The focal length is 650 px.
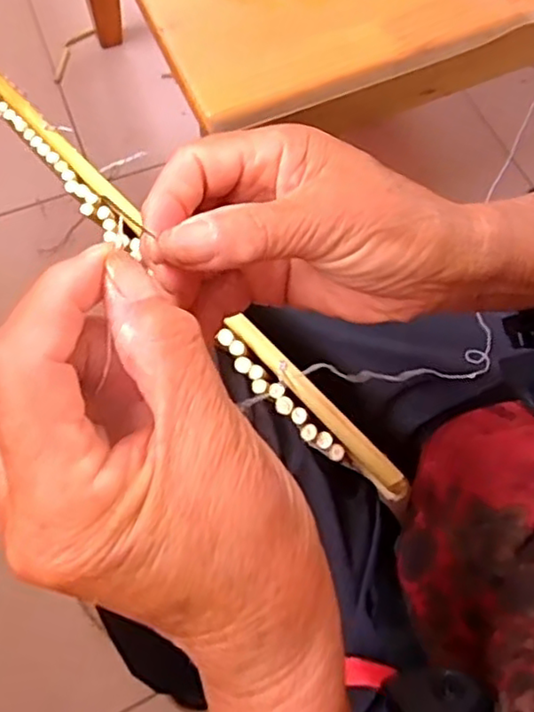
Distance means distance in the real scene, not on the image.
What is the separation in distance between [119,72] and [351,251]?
897 millimetres

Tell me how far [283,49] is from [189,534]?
38.5 centimetres

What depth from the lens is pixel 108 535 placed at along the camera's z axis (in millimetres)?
158

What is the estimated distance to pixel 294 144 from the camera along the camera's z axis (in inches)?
8.74

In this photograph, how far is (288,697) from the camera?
193 mm

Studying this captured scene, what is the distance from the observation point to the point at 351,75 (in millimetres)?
443

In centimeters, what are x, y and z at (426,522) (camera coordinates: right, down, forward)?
(8.9, 8.7, 38.5)

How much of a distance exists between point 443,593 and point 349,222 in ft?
0.743

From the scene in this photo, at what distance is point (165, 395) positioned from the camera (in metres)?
0.170

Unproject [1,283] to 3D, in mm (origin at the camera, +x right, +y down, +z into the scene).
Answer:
(-357, -106, 891)

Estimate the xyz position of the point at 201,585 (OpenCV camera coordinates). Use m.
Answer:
(-0.015, 0.052, 0.170)

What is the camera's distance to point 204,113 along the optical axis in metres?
0.434

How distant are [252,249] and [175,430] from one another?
0.220ft

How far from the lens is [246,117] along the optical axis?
1.421 feet

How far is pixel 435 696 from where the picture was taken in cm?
25.7

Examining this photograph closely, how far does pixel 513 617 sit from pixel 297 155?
206 millimetres

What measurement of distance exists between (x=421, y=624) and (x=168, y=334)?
0.836ft

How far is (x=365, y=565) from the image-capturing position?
16.14 inches
